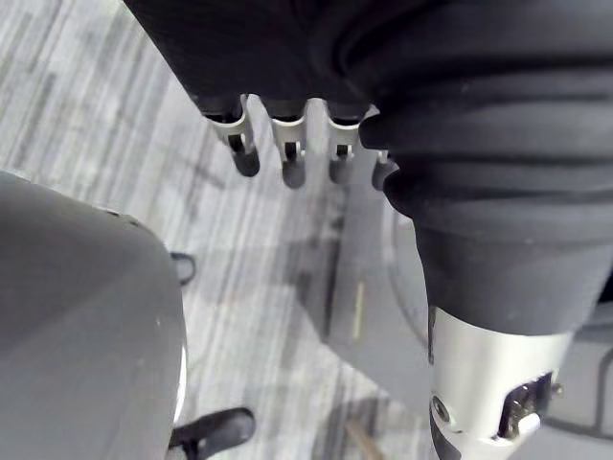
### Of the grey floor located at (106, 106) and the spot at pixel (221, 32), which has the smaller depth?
the spot at pixel (221, 32)

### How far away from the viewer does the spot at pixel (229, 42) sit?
7.2 centimeters

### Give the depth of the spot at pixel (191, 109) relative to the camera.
57.0 centimeters

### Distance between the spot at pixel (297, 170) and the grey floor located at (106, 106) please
55.0 centimeters

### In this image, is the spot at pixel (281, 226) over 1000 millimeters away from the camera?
no

